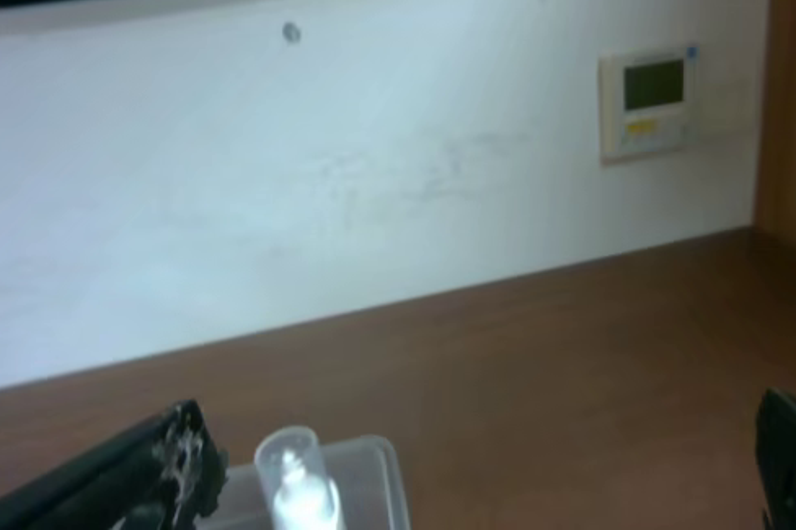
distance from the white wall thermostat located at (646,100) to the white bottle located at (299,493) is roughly 57.7 cm
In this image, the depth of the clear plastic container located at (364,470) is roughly 31.6 cm.
